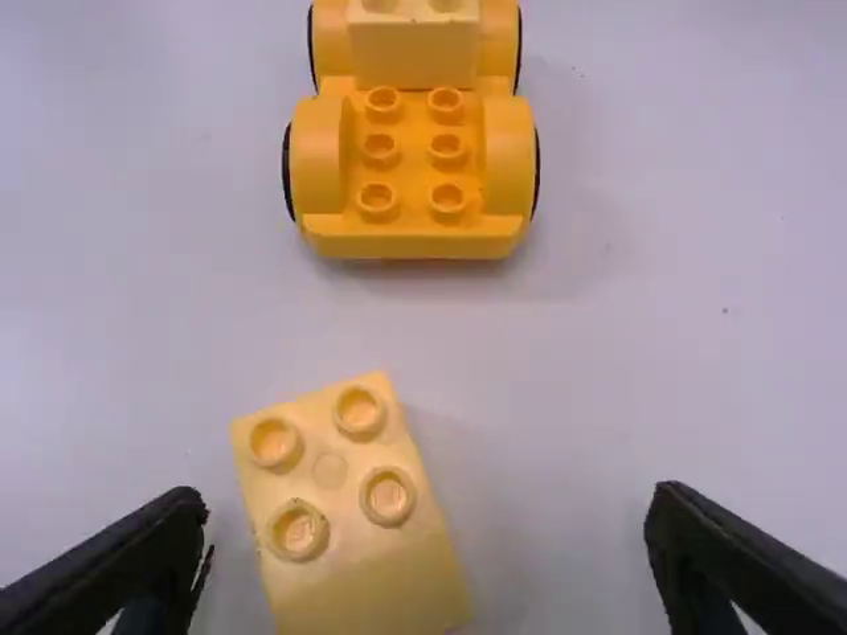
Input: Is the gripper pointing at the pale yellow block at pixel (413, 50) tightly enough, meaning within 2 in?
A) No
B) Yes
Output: A) No
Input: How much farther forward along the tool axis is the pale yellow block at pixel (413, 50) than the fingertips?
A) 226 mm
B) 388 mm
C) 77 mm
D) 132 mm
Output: C) 77 mm
